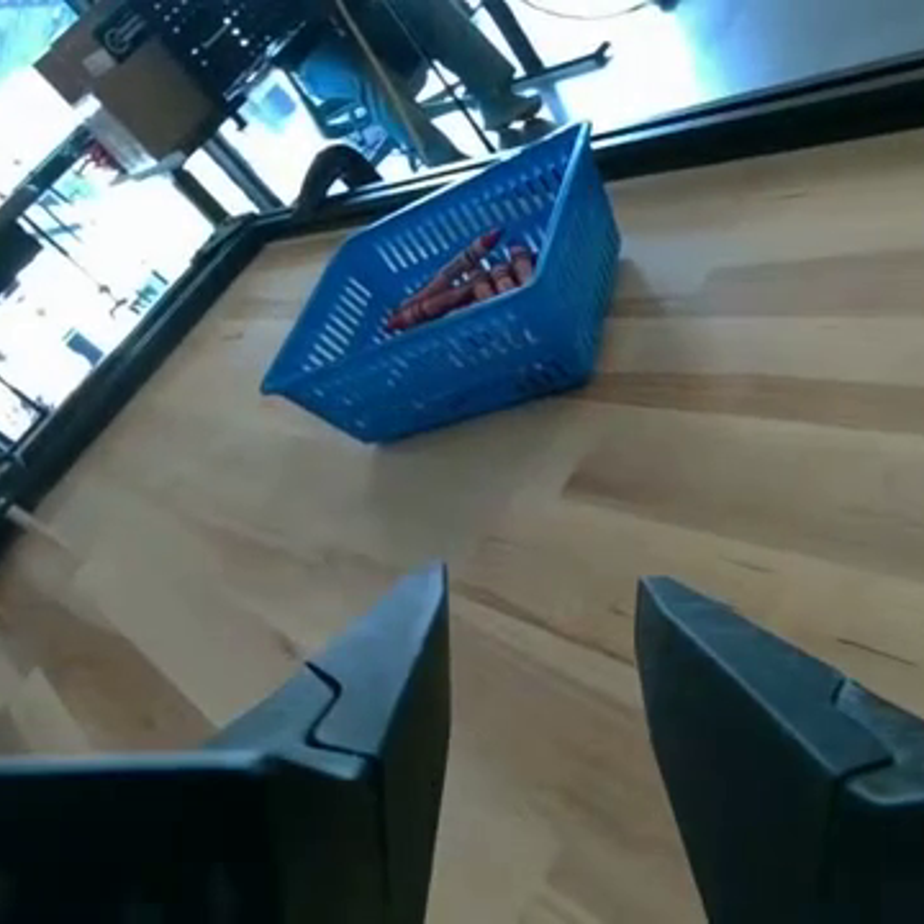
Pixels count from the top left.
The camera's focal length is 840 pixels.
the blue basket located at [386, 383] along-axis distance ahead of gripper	24.3 cm
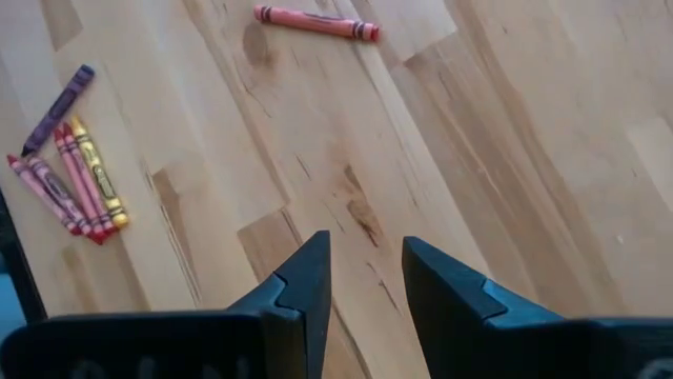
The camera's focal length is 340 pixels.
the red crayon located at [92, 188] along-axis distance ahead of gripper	13.8 cm
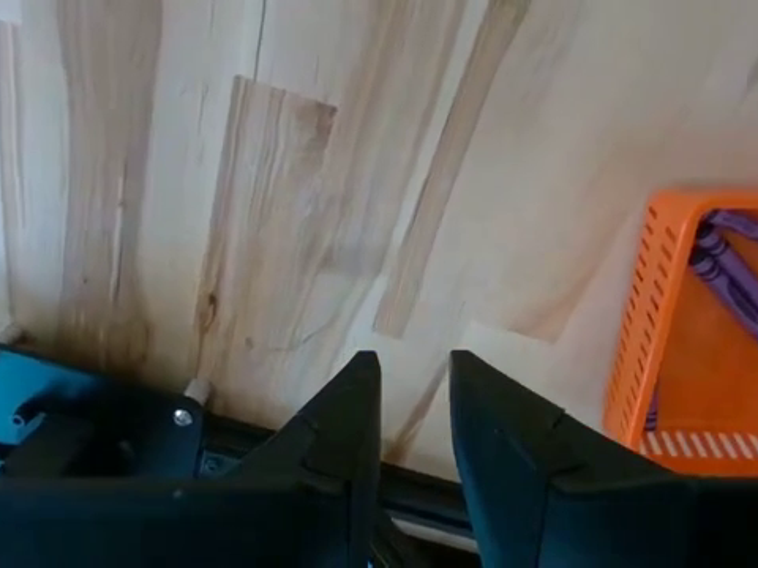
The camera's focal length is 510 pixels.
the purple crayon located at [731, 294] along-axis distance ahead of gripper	11.4 cm
